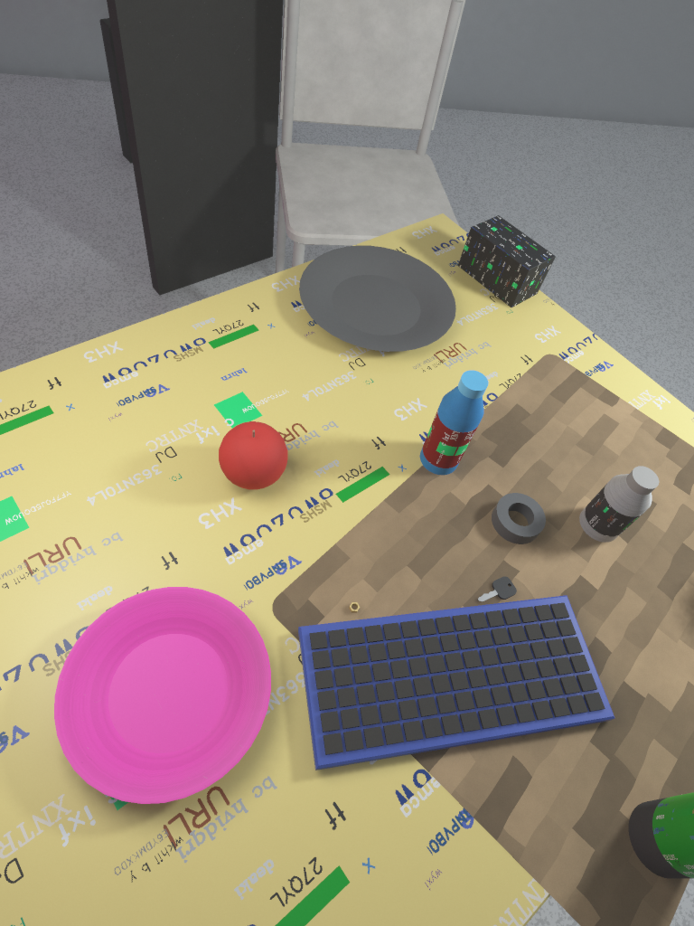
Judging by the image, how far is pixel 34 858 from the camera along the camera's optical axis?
47.3 cm

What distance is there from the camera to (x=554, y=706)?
581mm

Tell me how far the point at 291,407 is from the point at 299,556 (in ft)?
0.704

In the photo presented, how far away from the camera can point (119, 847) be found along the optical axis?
484mm

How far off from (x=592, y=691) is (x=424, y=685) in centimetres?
17.5

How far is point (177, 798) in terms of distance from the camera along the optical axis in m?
0.488

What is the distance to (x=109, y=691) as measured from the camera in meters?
0.546

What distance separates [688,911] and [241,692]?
3.657 ft

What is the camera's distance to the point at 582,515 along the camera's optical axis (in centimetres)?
72.9

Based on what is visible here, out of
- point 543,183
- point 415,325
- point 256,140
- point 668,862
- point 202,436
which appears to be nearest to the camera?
point 668,862

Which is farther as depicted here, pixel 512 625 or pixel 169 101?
pixel 169 101

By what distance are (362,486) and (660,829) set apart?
434mm

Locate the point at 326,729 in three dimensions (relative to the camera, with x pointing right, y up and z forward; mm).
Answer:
(-19, -244, 541)

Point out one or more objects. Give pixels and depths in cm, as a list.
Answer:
- bottle [454, 424]: 66.6 cm

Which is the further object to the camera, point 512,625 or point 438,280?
point 438,280

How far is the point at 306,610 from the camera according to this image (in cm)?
62.0

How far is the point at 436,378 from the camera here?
0.842m

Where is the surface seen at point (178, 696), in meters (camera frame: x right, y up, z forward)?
(-0.157, -0.218, 0.552)
